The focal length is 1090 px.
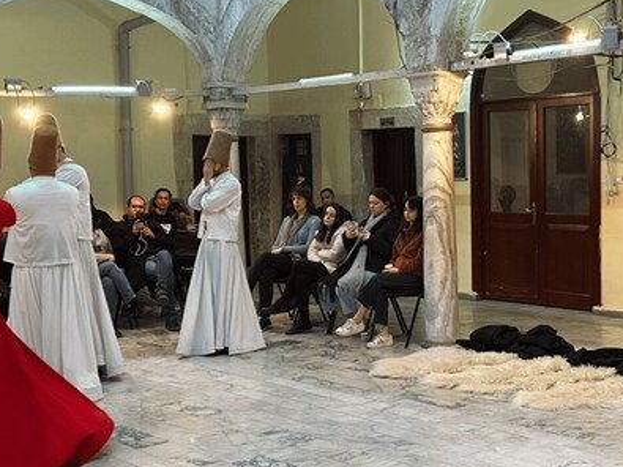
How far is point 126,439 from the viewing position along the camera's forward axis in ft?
20.4

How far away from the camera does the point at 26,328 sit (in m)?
7.01

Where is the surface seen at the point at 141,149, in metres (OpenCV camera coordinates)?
(-2.13, -1.06, 13.90)

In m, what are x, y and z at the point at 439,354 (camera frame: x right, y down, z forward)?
(0.97, 0.92, 8.21)

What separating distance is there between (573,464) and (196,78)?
9959 millimetres

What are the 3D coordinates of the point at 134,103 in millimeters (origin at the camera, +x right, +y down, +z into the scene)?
(-2210, -1639, 13883)

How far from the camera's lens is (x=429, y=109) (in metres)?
8.59

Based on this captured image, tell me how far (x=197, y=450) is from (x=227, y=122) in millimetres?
5423

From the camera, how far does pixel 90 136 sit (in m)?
13.7

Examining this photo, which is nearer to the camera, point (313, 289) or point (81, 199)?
point (81, 199)

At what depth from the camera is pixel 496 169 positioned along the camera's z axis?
11.6 m

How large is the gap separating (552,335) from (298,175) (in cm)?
641

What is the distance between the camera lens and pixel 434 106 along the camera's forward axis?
857cm

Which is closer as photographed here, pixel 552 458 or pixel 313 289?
pixel 552 458

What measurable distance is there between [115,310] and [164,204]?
1623mm

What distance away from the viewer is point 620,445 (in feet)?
18.6

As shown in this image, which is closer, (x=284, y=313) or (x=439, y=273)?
(x=439, y=273)

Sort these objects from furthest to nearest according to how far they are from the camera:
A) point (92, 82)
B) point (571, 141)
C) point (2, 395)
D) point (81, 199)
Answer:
point (92, 82)
point (571, 141)
point (81, 199)
point (2, 395)

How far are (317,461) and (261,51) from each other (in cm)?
981

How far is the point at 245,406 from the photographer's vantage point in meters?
6.96

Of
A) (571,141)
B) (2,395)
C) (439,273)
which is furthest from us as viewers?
(571,141)

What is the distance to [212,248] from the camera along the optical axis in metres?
8.69

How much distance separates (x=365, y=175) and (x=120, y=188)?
3131mm
